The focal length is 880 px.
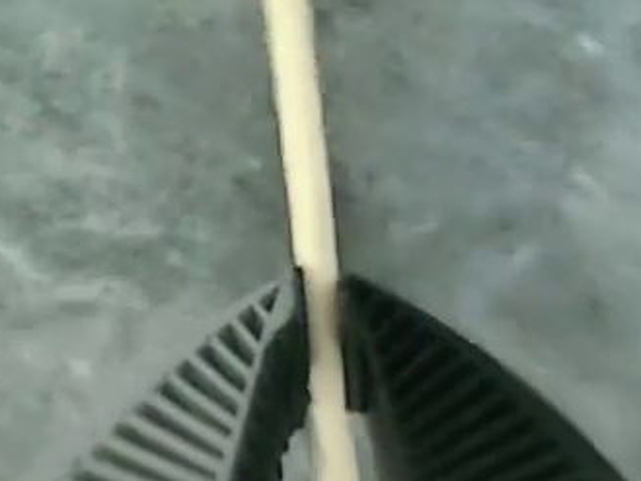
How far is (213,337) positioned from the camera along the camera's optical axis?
0.357 ft

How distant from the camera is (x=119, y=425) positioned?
0.097 meters

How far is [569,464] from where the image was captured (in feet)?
0.291

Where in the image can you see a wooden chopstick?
(281,34)

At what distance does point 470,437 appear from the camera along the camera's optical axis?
0.095 metres

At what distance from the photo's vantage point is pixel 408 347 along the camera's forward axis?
0.108 meters

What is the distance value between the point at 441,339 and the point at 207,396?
0.028 m

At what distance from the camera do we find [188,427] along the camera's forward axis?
0.097m

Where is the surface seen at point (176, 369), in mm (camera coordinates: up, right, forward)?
(-15, -16, 104)

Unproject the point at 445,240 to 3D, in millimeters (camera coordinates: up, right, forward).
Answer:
(0, 18, 130)

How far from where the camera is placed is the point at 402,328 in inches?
4.37

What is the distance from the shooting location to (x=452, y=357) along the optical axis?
10.3cm
